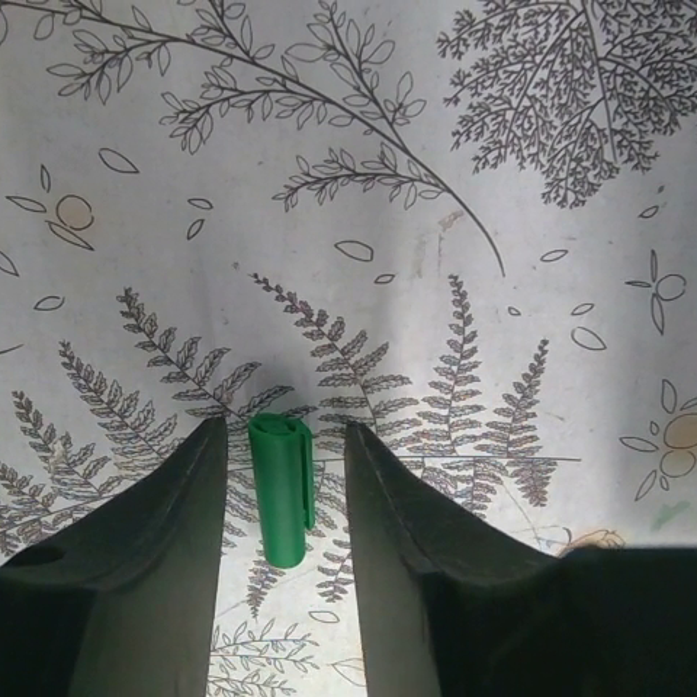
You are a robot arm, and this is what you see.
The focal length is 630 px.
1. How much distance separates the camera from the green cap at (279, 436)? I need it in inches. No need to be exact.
6 inches
